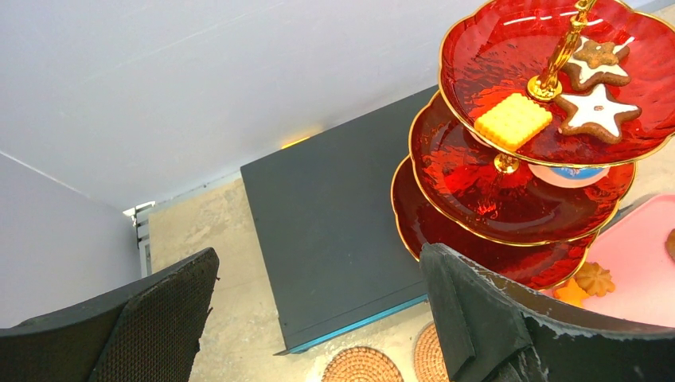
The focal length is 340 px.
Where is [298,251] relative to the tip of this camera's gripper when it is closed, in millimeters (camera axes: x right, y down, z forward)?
(-52, 53, 320)

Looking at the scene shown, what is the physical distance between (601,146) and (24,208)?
0.62 m

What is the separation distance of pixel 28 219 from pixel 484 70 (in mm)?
555

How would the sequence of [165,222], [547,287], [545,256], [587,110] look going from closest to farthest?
[587,110] → [547,287] → [545,256] → [165,222]

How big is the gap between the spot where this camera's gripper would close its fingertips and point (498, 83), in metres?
0.19

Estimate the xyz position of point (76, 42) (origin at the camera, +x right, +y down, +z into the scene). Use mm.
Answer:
(-289, -165, 367)

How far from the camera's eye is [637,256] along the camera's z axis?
424 mm

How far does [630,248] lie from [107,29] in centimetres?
67.1

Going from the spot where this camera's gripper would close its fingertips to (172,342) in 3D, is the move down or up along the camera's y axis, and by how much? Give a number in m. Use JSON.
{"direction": "down", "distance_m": 0.021}

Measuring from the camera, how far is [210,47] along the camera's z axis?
0.42 m

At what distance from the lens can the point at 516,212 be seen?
0.31 m

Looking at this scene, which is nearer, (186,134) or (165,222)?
(186,134)

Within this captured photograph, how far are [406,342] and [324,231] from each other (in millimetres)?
178

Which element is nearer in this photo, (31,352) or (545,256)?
(31,352)

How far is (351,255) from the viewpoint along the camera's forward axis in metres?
0.45

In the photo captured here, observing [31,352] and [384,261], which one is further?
[384,261]

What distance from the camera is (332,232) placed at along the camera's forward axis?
1.542 feet

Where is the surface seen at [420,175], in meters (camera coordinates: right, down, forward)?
(0.074, -0.018, 0.326)

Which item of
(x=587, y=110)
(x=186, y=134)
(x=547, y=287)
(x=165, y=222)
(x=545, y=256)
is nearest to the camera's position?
(x=587, y=110)

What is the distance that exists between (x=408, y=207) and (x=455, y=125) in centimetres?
12.8

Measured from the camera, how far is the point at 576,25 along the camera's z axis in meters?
0.20

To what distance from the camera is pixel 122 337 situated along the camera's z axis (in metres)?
0.08

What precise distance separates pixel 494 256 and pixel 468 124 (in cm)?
24.1

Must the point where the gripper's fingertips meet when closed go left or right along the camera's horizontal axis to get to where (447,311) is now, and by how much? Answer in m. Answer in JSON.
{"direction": "right", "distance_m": 0.044}

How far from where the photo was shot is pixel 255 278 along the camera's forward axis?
1.665 ft

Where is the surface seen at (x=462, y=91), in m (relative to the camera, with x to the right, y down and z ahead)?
(0.084, -0.072, 0.239)

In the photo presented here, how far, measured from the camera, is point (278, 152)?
0.54m
